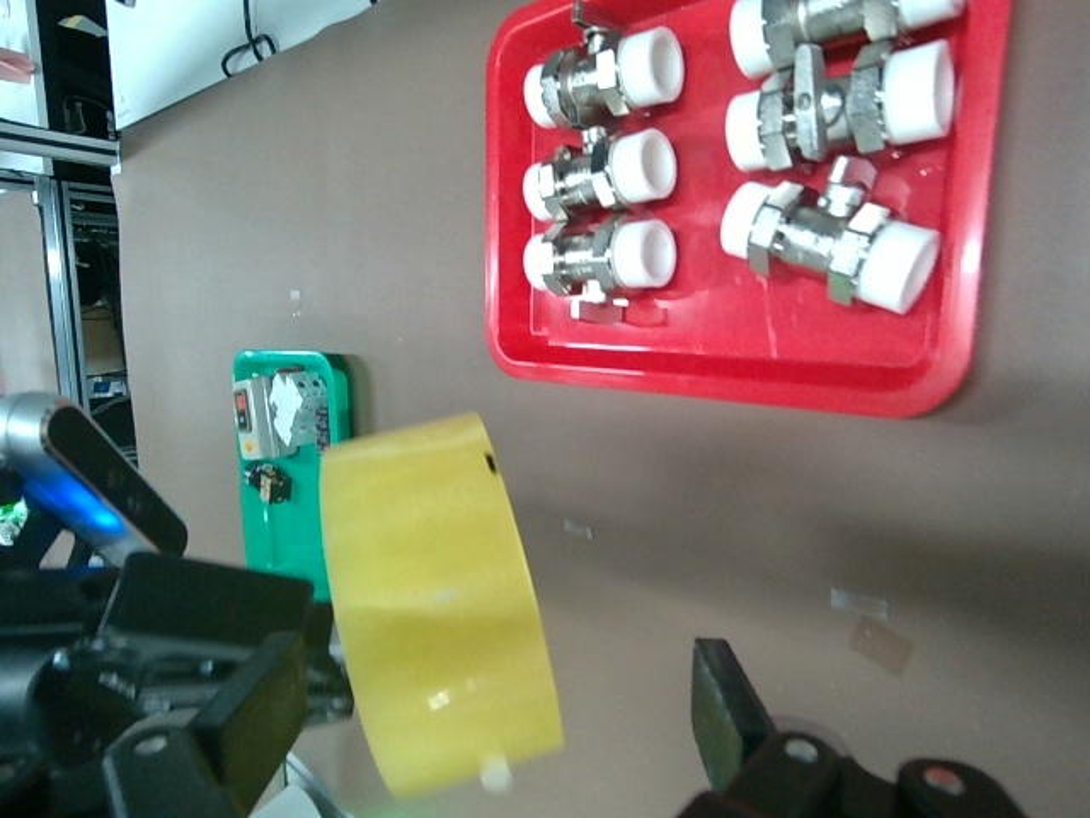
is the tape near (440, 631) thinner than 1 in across No.
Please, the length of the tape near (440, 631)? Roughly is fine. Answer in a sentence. I'd say 4 in.
